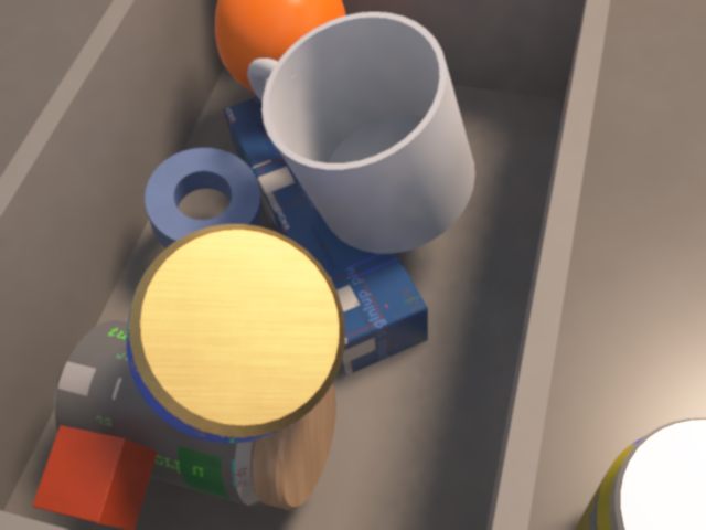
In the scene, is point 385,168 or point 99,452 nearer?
point 99,452

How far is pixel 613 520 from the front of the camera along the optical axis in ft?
1.00

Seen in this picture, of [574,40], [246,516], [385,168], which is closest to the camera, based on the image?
[385,168]

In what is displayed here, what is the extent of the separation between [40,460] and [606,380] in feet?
0.99

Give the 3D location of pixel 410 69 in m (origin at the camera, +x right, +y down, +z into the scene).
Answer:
(0.030, -0.101, 0.418)

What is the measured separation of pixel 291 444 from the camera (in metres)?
0.35

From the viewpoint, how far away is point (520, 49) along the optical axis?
51.1 cm

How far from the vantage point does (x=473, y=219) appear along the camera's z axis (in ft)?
1.60

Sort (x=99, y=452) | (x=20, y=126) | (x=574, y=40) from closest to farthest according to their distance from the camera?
(x=99, y=452), (x=574, y=40), (x=20, y=126)

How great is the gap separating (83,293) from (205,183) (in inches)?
3.60

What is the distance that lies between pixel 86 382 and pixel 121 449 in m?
0.05

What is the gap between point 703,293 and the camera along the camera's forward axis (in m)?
0.45

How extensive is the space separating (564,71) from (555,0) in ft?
0.18

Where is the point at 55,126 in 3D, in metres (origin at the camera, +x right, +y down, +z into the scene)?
(-0.144, -0.067, 0.393)

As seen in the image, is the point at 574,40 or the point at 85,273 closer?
the point at 85,273

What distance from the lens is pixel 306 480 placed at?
37.1cm

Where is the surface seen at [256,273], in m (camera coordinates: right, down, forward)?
(-0.038, 0.003, 0.320)

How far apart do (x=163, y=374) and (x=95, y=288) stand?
0.588 feet

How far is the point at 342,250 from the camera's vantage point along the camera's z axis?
1.440 feet

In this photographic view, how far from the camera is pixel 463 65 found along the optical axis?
535mm

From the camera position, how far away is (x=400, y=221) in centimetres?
40.1

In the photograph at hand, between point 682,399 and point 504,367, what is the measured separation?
0.09 m

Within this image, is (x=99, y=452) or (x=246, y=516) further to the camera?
(x=246, y=516)
